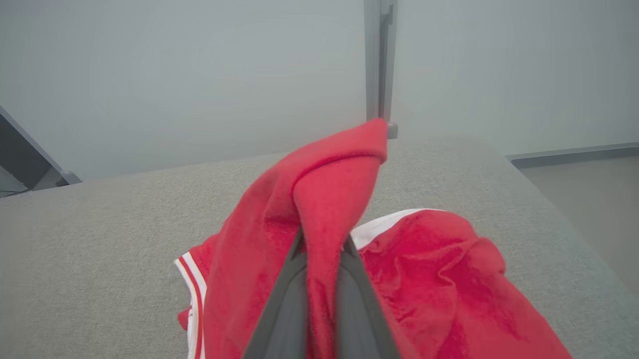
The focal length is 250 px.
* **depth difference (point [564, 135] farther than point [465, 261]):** 0.521 m
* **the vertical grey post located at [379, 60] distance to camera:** 0.547 m
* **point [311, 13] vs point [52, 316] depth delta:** 0.259 m
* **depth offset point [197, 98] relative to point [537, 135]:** -0.118 m
